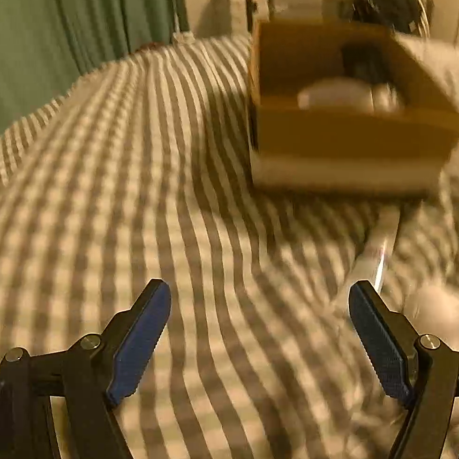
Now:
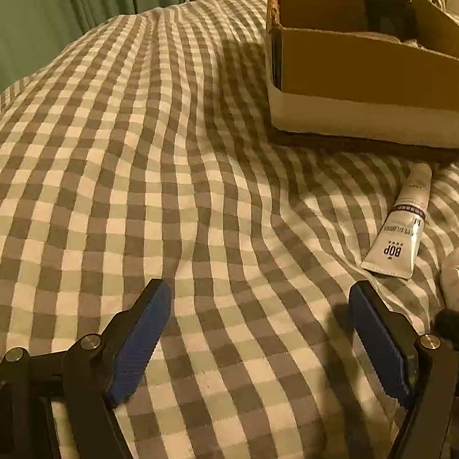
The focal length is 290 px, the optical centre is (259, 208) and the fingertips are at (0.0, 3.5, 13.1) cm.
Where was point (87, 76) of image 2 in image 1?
[85, 139]
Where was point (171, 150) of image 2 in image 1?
[163, 213]
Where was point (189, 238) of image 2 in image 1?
[183, 288]
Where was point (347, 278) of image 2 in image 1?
[316, 321]
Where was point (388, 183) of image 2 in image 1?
[356, 231]
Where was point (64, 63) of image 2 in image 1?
[65, 125]
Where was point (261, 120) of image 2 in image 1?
[243, 175]
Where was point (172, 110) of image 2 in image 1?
[163, 175]
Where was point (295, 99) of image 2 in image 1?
[271, 162]
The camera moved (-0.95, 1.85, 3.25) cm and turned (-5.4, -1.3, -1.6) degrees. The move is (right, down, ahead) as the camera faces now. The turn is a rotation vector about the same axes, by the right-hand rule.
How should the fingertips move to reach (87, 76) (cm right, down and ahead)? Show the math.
Same point in image 1: (85, 139)
Lens distortion: too large to triangulate
Estimated depth ≈ 17.9 cm
Right of the camera ≈ -13.4 cm
Down from the camera ≈ -10.3 cm
Offset = (right, down, depth) − fingertips = (-13.4, -10.3, 17.9) − (0.0, 3.5, 13.1) = (-13.4, -13.8, 4.8) cm
Between the fingers? no
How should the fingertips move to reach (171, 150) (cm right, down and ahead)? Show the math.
Same point in image 1: (163, 213)
Lens distortion: too large to triangulate
Estimated depth ≈ 18.5 cm
Right of the camera ≈ -5.9 cm
Down from the camera ≈ -3.8 cm
Offset = (right, down, depth) − fingertips = (-5.9, -3.8, 18.5) − (0.0, 3.5, 13.1) = (-5.9, -7.3, 5.4) cm
Between the fingers? no
